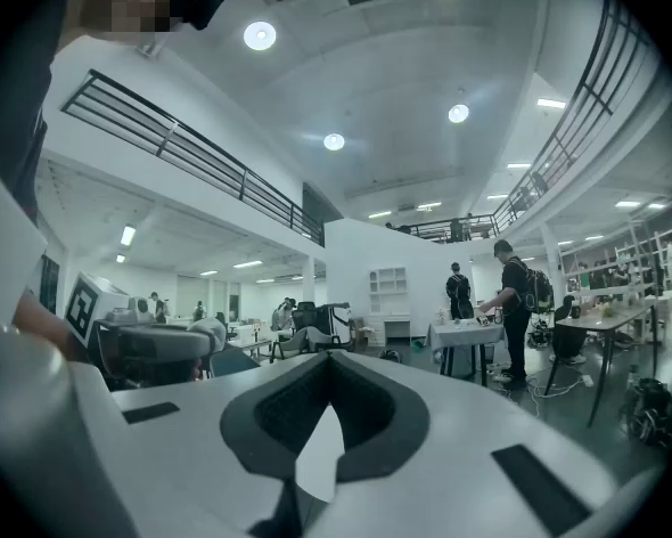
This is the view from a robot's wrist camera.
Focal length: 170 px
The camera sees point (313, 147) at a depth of 514.2 centimetres.
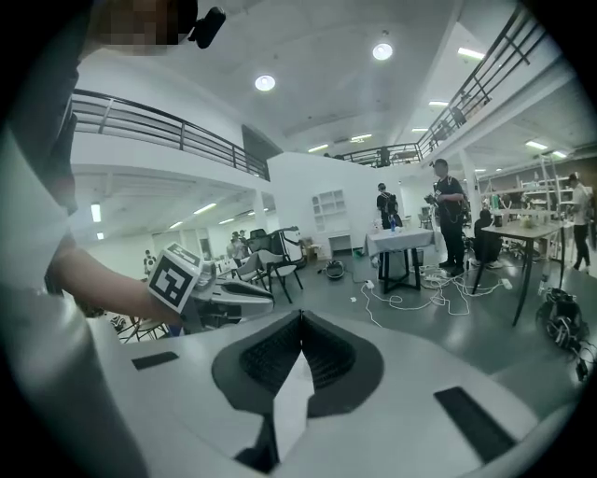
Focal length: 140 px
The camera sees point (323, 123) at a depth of 607.1 centimetres.
